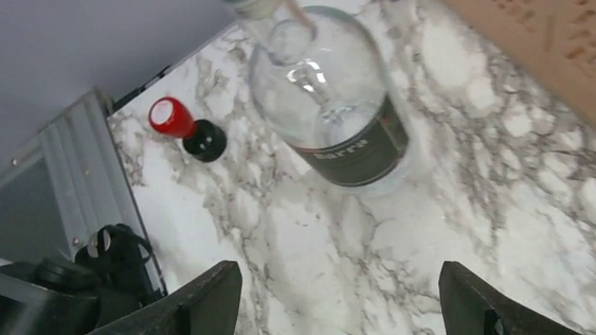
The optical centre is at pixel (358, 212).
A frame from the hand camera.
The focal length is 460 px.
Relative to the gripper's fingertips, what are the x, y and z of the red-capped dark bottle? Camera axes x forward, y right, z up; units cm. (30.9, -14.8, 9.0)
